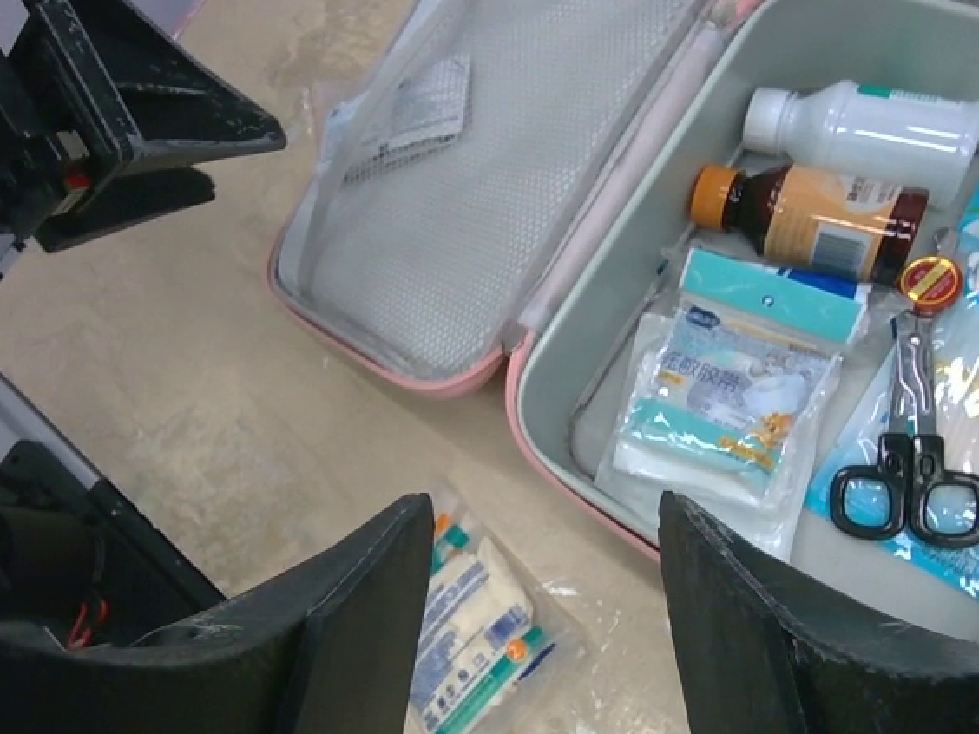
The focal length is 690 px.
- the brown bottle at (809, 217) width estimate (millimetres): 42
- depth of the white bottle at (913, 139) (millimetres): 289
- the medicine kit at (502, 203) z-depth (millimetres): 320
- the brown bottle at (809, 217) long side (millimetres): 99
